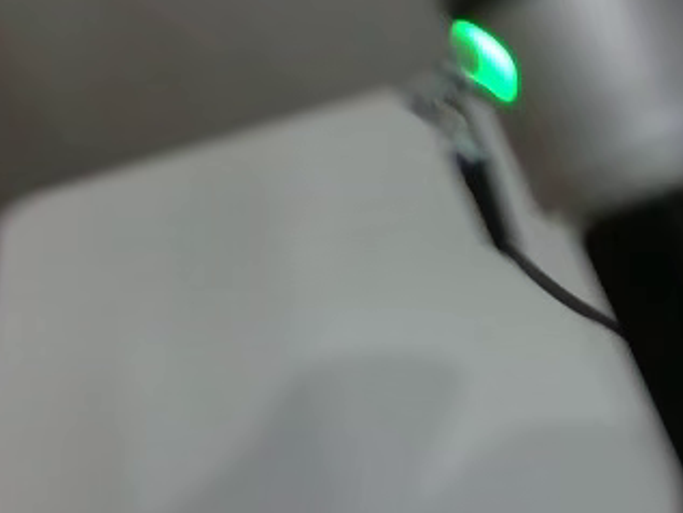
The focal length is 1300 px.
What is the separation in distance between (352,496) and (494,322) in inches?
4.25

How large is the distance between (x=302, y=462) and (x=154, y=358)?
0.382 feet

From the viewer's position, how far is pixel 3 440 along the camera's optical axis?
578 mm

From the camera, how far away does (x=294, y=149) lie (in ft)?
2.388

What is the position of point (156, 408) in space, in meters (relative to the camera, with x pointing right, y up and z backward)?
(-0.079, -0.065, -0.566)

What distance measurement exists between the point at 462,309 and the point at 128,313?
0.555ft

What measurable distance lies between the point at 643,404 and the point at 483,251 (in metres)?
0.136

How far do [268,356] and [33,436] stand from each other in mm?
106

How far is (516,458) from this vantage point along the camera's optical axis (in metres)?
0.480

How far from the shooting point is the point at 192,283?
2.104ft

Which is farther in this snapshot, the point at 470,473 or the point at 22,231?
the point at 22,231

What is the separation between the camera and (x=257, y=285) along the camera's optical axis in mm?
624

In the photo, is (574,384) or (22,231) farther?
(22,231)

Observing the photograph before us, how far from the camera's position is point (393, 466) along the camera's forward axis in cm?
49.3

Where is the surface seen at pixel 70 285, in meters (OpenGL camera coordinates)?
(-0.136, -0.015, -0.670)

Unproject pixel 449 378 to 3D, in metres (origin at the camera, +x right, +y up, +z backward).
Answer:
(0.044, -0.050, -0.529)

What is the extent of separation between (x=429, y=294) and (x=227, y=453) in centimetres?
11.9

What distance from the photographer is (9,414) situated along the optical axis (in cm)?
59.2

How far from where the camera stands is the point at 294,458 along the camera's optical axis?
1.686 ft

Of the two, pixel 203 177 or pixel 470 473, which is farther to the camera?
pixel 203 177

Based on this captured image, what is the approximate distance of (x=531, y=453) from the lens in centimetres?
47.9
